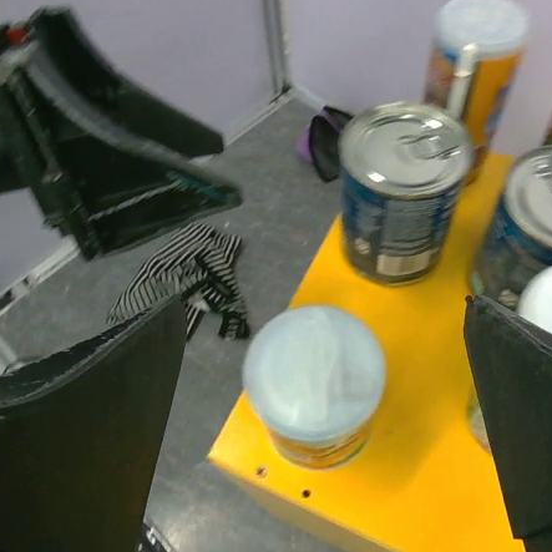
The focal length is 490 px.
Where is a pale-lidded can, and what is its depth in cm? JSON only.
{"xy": [485, 26], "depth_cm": 32.9}
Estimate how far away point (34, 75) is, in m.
0.193
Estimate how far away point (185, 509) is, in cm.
60.9
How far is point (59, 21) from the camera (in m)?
0.267
